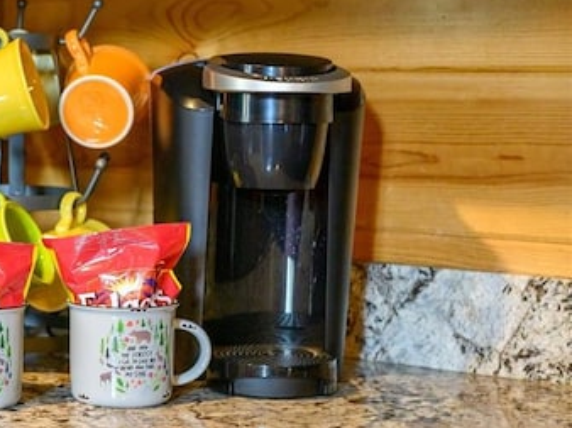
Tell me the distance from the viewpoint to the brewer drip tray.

roughly 218 cm

